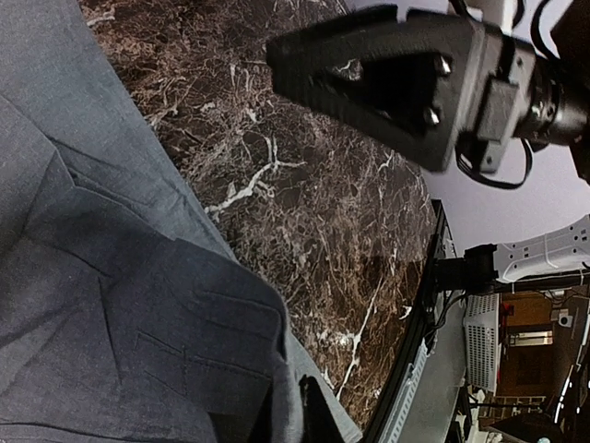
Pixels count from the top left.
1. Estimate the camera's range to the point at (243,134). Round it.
Approximately 25 cm.
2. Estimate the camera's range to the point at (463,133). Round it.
Approximately 12 cm.
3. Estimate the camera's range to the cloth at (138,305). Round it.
Approximately 16 cm.
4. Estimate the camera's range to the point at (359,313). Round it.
Approximately 35 cm.
